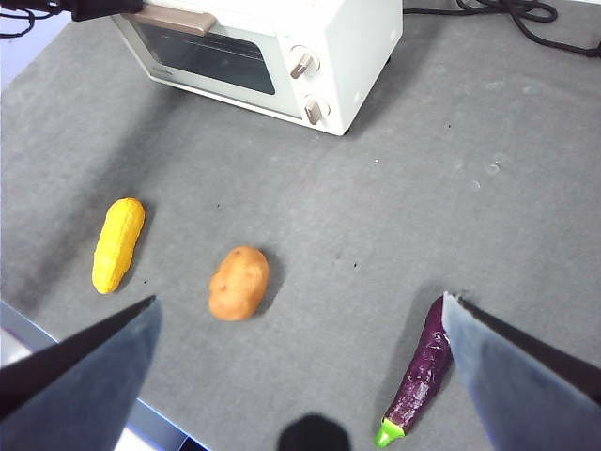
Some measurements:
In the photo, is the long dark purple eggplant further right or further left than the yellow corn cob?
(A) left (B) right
B
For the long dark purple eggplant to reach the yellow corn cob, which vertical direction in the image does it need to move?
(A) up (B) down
A
